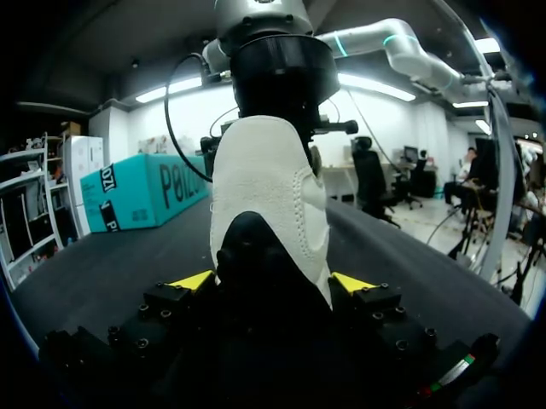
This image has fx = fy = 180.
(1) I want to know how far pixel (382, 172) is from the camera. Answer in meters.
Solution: 1.658m
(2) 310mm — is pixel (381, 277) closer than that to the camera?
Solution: yes
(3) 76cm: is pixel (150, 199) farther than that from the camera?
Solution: no
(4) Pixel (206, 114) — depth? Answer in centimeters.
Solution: 277.8cm
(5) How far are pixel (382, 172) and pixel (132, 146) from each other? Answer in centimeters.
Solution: 435.9cm
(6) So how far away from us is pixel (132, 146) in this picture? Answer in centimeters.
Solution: 274.9cm
